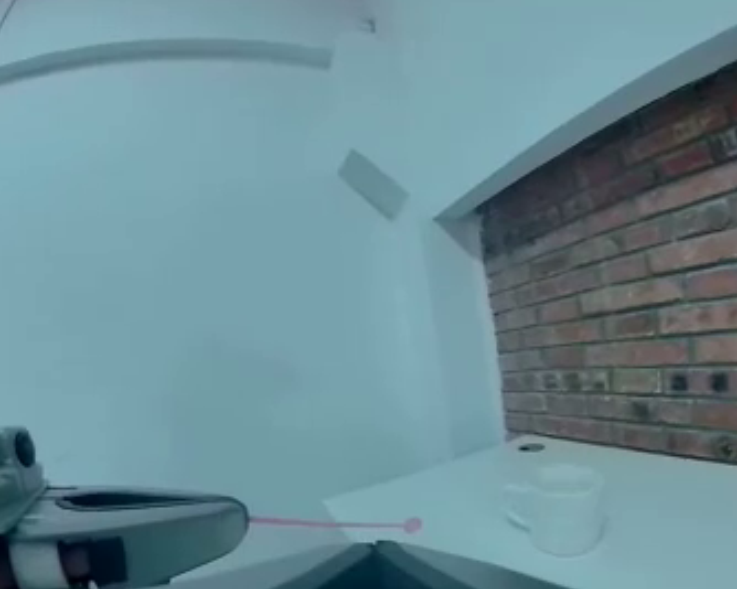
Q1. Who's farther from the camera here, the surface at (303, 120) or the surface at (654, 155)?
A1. the surface at (303, 120)

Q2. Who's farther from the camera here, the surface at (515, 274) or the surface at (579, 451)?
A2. the surface at (515, 274)

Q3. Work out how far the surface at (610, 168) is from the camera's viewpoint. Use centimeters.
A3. 63.4 centimetres

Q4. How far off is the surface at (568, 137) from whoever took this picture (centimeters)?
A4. 63.3 centimetres

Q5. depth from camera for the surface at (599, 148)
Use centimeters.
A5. 65.5 centimetres

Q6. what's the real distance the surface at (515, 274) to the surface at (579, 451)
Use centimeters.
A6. 49.2 centimetres

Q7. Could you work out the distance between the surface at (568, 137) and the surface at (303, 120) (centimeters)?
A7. 79.9 centimetres

